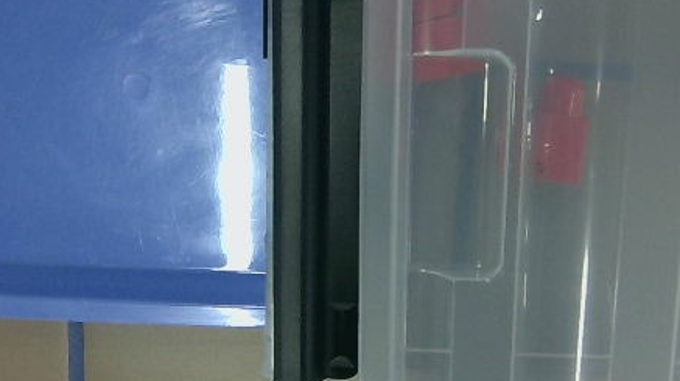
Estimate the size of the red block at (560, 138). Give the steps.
Actual size ≈ 6.1 cm
Edges: (555, 183), (567, 78)
Apparent size = sqrt((567 - 555)^2 + (183 - 78)^2) = 106 px
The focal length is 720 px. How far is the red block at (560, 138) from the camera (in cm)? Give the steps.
Distance from the camera = focal length * actual size / apparent size = 720 * 6.1 / 106 = 41.4 cm
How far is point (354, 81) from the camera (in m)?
0.248
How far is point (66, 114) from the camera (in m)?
0.417
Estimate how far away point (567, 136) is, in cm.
41.4
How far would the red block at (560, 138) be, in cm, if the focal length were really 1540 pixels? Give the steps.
Distance from the camera = focal length * actual size / apparent size = 1540 * 6.1 / 106 = 88.6 cm
